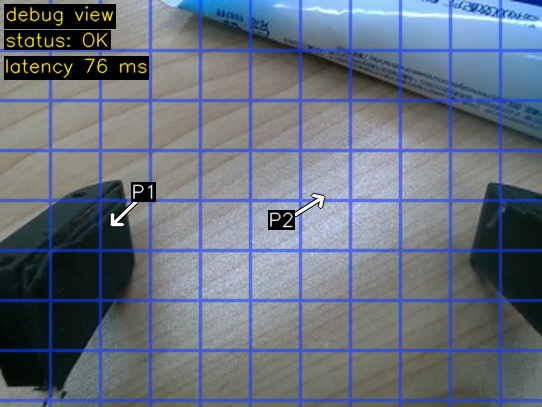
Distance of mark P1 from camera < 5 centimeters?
no

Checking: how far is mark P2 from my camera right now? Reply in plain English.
In this image, the depth of mark P2 is roughly 10.7 centimeters.

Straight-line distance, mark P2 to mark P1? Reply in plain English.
As the crow flies, mark P2 to mark P1 is 5.6 centimeters.

